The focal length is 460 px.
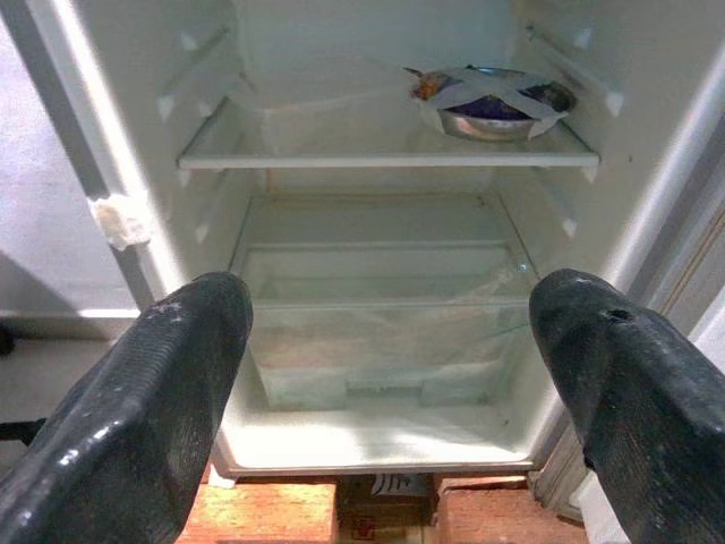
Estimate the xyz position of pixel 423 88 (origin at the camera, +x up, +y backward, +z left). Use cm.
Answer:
(17.7, -45.0, -5.9)

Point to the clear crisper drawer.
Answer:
[380, 329]

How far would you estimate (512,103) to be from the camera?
0.427 metres

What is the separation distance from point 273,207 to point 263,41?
0.225 m

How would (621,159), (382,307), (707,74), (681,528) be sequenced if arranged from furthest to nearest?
1. (382,307)
2. (621,159)
3. (707,74)
4. (681,528)

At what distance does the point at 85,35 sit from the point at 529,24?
0.462 meters

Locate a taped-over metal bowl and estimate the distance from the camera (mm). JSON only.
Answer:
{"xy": [493, 101], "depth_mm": 430}

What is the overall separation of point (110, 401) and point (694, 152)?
1.227 ft

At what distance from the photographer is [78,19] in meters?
0.280

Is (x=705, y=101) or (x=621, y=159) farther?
(x=621, y=159)

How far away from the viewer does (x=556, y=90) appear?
453mm

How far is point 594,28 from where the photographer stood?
0.409m

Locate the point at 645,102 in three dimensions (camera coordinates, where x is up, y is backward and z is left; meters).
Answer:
(0.128, -0.348, -0.215)

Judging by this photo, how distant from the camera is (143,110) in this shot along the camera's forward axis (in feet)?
1.168

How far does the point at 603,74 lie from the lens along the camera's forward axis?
39.7 cm

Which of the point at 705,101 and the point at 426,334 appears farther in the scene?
the point at 426,334

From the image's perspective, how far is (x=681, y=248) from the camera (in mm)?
336

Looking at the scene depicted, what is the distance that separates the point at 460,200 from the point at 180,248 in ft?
1.425

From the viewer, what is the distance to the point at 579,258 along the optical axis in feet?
1.476
